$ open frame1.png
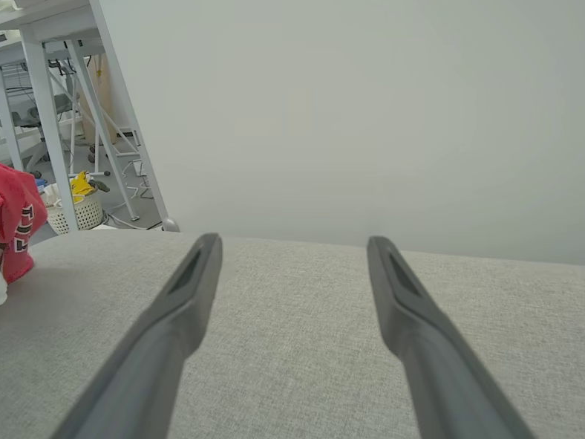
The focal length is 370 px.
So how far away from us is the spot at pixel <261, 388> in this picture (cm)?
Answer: 24.5 centimeters.
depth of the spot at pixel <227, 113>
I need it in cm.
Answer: 64.9 centimeters.
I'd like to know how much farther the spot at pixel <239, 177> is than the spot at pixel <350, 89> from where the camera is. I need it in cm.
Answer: 17.2 centimeters.
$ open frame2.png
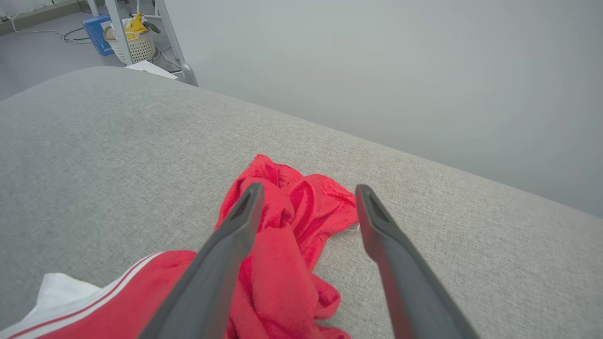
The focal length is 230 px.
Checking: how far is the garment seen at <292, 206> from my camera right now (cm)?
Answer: 16.7 centimeters.
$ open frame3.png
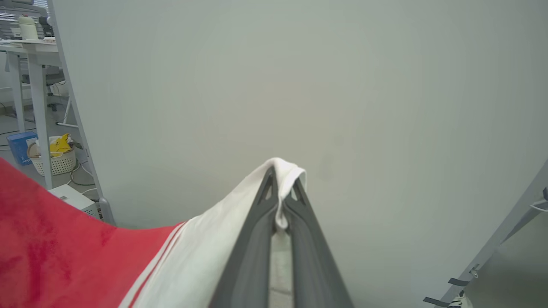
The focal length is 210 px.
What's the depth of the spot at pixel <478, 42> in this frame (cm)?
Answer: 31.0 centimeters.
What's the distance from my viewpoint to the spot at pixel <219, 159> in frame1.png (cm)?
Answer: 71.0 centimeters.
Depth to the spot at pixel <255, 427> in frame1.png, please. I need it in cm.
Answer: 22.1 centimeters.
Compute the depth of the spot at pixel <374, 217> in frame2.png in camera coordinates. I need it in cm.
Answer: 8.5 centimeters.
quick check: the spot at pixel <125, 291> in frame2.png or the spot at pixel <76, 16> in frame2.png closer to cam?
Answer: The spot at pixel <125, 291> in frame2.png.
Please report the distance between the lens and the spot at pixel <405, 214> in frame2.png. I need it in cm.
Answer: 21.6 centimeters.
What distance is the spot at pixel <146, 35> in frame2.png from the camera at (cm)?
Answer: 125.4 centimeters.
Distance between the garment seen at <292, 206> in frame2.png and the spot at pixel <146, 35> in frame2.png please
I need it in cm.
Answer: 158.1 centimeters.
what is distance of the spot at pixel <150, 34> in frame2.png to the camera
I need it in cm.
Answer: 129.0 centimeters.
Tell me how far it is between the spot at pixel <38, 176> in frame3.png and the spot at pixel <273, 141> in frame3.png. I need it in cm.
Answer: 171.3 centimeters.
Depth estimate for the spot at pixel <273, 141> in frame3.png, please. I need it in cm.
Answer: 48.3 centimeters.
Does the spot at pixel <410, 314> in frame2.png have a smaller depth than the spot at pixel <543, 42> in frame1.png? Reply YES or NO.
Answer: YES.
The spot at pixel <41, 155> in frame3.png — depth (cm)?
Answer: 101.4 centimeters.
